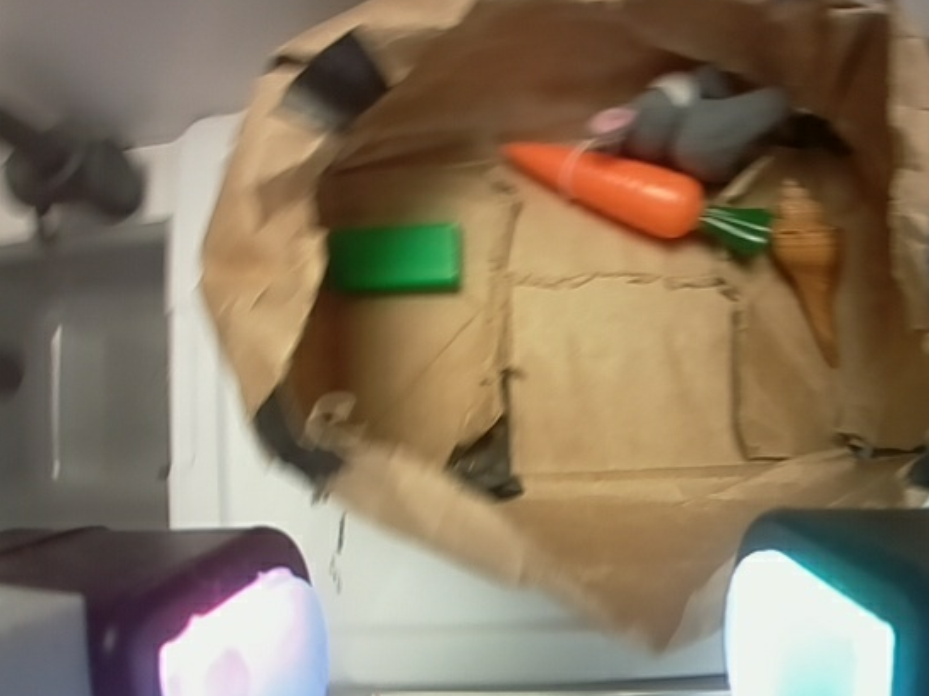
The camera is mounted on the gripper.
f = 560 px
The breadth of the orange carrot at <647, 197> is about 0.025 m.
The brown paper bag at <647, 379> and the pink ear at <610, 121> are 0.113 m apart.
Measured along its longest side, the orange carrot at <647, 197> is about 0.096 m.
In this image, the depth of the brown paper bag at <647, 379> is roughly 0.257 m.
The photo places the orange carrot at <647, 197> at a depth of 0.247 m.
